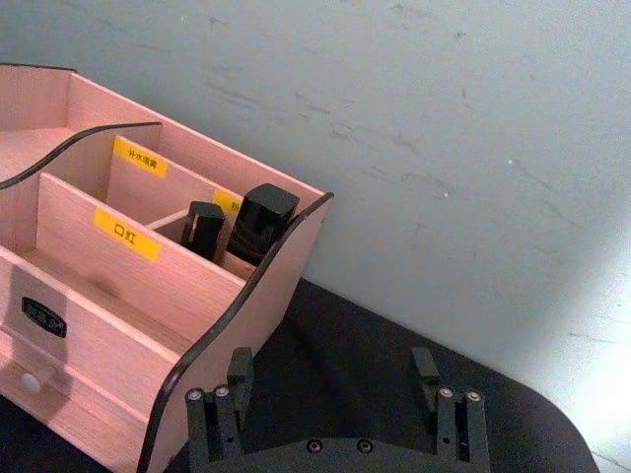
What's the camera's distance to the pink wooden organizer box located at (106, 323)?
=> 18.6 cm.
